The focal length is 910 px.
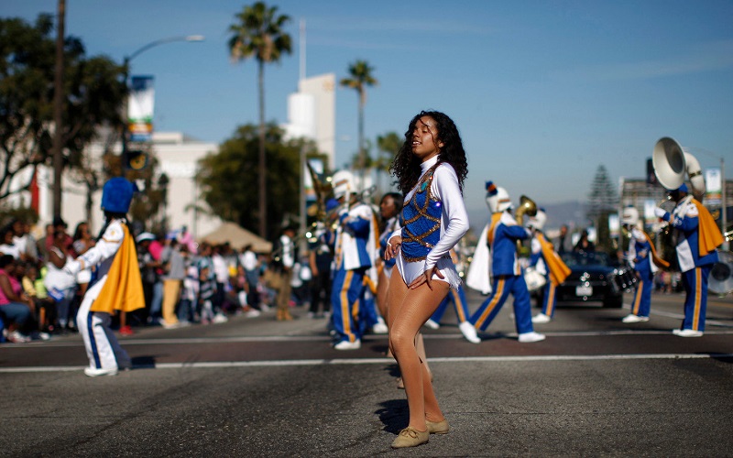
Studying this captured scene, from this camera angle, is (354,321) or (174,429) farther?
(354,321)

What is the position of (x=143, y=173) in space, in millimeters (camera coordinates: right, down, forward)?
(-6304, -1566, 25641)

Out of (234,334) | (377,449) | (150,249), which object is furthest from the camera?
(150,249)

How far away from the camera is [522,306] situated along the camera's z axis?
452 inches

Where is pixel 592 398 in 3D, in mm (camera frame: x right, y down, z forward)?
(1715, 1291, 6891)

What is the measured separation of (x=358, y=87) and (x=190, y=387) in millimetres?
59713

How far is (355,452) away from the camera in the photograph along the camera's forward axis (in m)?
5.31

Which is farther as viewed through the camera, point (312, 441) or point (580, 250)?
point (580, 250)

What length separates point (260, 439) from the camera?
579 cm

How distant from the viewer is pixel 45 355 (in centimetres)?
1161

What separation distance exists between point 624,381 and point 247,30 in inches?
1703

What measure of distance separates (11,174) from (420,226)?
3061 cm

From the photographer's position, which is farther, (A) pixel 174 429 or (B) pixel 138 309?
(B) pixel 138 309

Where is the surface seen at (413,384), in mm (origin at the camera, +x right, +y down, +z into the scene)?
(279, 919, 5367)

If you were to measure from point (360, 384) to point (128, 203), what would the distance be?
3.23m

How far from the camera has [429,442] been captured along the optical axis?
18.0 ft

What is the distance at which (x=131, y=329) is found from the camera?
16953mm

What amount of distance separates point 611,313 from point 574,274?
10.3 feet

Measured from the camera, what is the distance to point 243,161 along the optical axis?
73.1m

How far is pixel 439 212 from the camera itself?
564 centimetres

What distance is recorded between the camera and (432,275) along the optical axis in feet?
18.0

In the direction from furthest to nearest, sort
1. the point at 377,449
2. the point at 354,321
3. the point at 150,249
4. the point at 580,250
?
the point at 580,250, the point at 150,249, the point at 354,321, the point at 377,449

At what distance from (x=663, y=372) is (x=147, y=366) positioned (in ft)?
17.8
